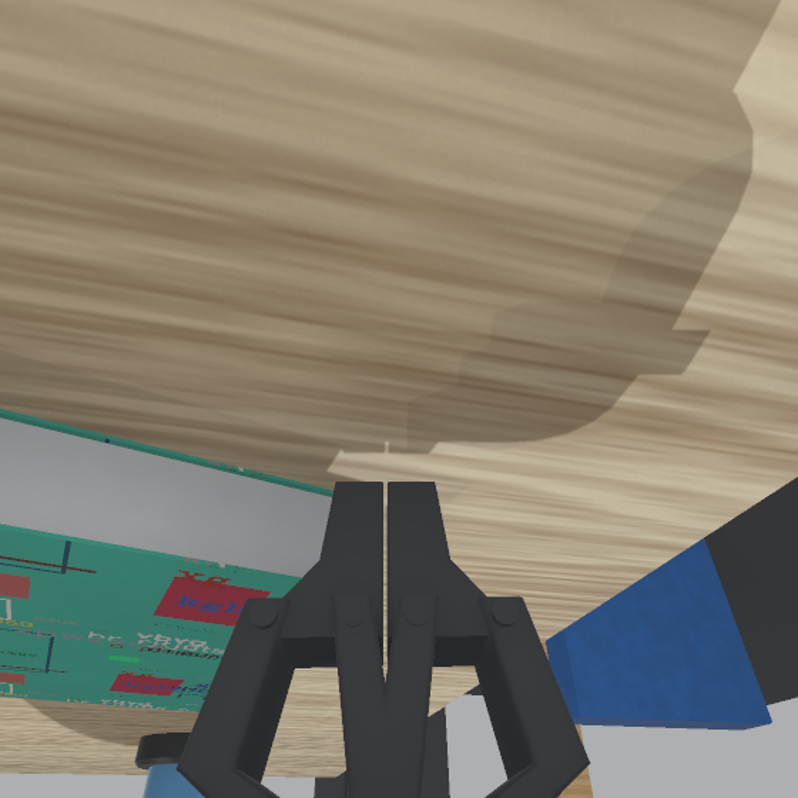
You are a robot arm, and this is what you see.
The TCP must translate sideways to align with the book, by 5.4 cm to the left.
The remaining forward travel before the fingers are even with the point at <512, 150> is 1.5 cm.
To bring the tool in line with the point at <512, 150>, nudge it right.
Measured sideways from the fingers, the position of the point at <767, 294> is 6.7 cm to the right.
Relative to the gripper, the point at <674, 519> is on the right.
